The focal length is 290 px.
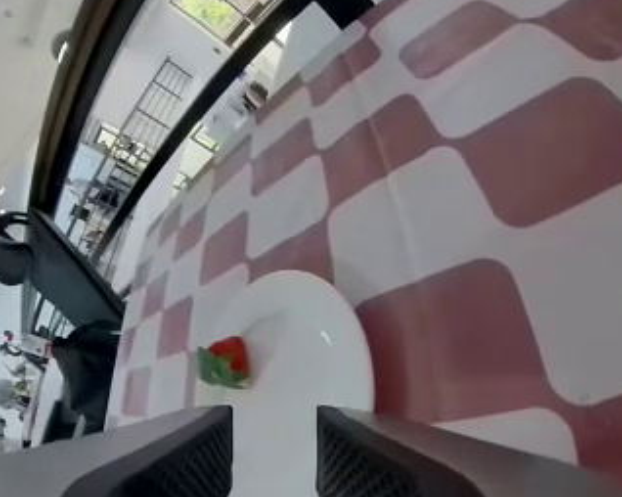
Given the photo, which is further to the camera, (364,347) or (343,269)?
(343,269)

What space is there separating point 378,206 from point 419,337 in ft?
0.261

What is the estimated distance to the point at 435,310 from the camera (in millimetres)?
129

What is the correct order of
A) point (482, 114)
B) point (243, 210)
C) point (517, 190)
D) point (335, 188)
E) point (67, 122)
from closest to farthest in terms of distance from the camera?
point (517, 190)
point (482, 114)
point (335, 188)
point (243, 210)
point (67, 122)

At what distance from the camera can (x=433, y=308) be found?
0.130m

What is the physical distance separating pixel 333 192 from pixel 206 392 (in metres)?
0.186

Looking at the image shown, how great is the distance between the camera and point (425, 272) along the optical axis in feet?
0.459

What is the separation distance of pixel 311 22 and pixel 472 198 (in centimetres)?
178.1

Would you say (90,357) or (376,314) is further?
(90,357)

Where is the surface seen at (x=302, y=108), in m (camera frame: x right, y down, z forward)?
(-0.007, -0.142, 0.288)

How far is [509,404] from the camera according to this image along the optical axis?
94 mm

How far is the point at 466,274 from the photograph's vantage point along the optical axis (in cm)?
12.6

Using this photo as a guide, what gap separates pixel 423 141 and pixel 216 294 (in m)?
0.211

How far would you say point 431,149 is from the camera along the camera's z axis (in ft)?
0.536

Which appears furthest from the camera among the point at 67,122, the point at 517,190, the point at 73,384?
the point at 73,384

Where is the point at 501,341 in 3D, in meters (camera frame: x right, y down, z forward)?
(0.076, 0.036, 0.106)

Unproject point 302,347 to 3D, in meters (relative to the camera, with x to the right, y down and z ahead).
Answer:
(-0.005, 0.059, 0.172)

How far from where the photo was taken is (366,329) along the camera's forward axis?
0.149 metres

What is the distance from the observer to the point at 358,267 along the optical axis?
0.168 m

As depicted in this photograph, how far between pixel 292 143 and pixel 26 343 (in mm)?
1148

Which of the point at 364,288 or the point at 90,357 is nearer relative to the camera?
the point at 364,288

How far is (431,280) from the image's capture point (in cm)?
13.6

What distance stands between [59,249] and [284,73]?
163.7 centimetres
